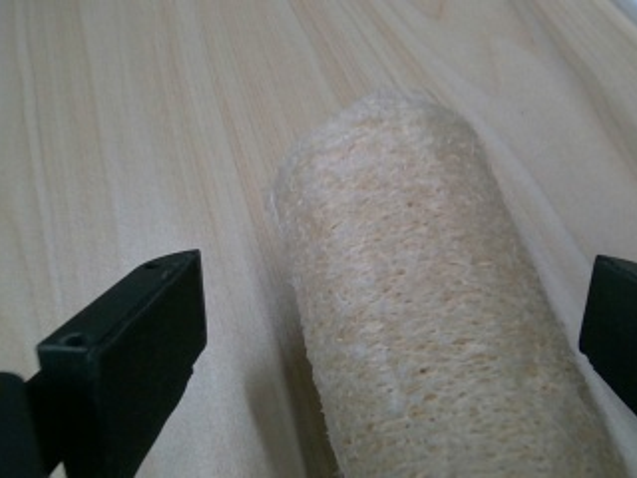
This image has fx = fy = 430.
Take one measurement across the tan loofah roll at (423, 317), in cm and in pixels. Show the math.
Real size ≈ 4.3 cm
Opposite edges: (314, 366), (532, 269)
Apparent size = √((532 − 314)² + (366 − 269)²) = 239 px
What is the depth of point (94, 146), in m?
0.151
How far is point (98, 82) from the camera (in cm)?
16.5
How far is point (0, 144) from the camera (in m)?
0.156
